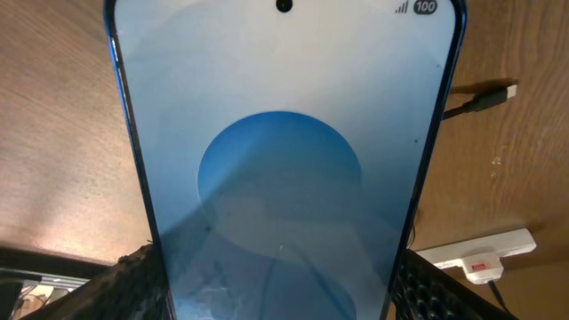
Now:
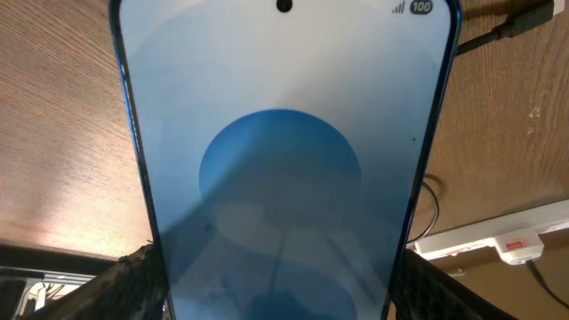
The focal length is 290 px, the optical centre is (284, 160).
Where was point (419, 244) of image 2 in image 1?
hidden
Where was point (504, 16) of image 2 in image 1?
[472, 95]
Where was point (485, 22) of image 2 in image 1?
[458, 98]
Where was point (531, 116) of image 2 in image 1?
[493, 163]
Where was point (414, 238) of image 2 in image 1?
hidden
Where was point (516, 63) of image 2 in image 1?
[481, 126]
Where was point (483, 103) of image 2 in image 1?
[455, 152]
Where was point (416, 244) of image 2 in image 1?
hidden
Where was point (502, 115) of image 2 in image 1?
[471, 161]
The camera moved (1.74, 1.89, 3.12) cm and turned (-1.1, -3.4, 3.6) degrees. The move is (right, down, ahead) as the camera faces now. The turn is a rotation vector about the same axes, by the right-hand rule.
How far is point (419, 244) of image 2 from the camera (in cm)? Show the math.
Same point in image 1: hidden, so can't triangulate
Depth by eye ≈ 46.2 cm
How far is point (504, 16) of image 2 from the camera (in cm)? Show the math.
Same point in image 1: (472, 95)
Lens distortion: small
Without the rotation = (472, 95) rotated by (1.1, 3.4, -3.6) degrees = (494, 73)
Shift in y = 73 - 16 = 57 px
Pixels from centre = 73 - 160 = -87 px
Depth = (focal length · move down - pixels from centre · move ahead) / shift = (290 · 1.89 - (-87) · 3.12) / 57 = (548.1 - (-271.44)) / 57 = 819.54 / 57 = 14.4 cm
